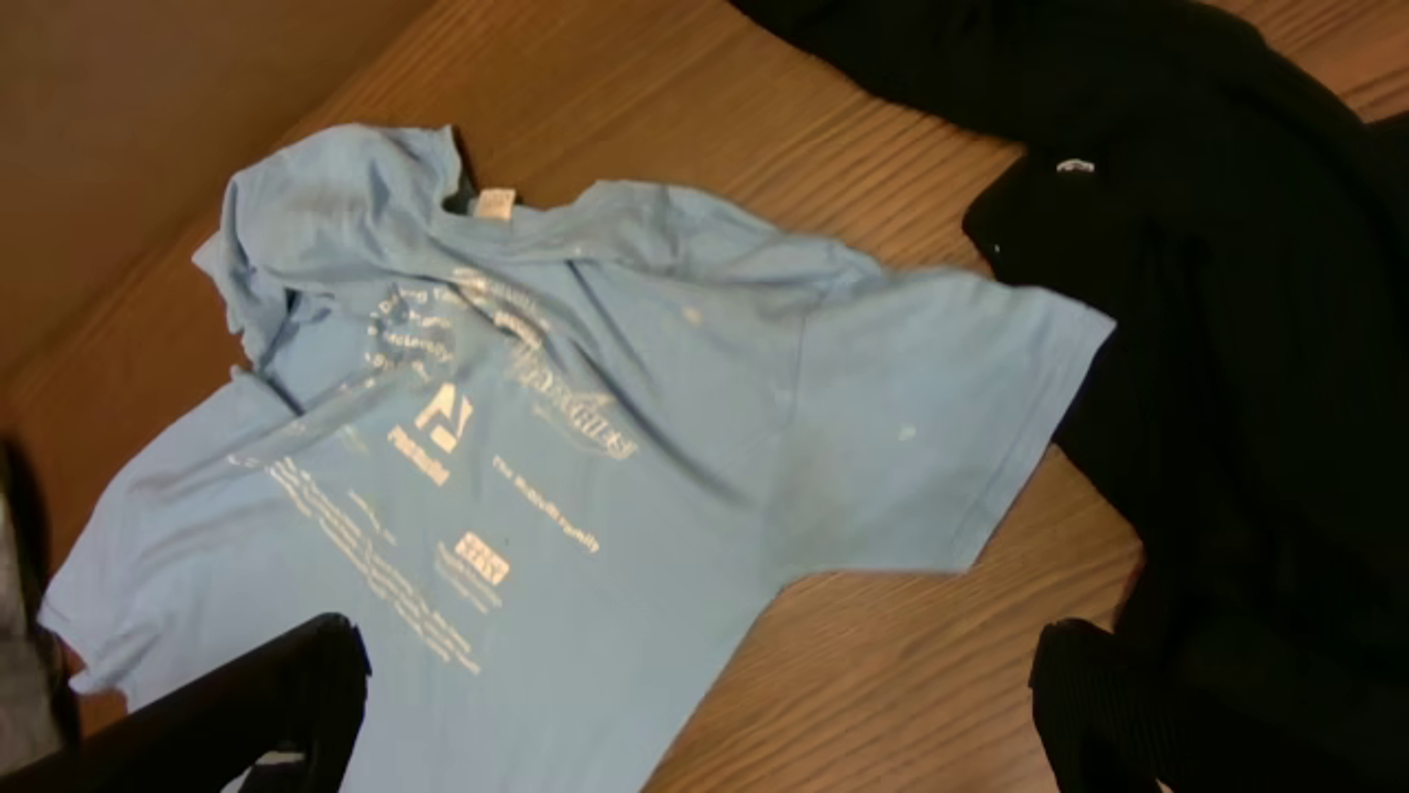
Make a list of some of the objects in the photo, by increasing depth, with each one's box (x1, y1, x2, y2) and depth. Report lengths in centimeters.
black garment: [735, 0, 1409, 784], 32.4 cm
light blue t-shirt: [42, 126, 1112, 793], 47.2 cm

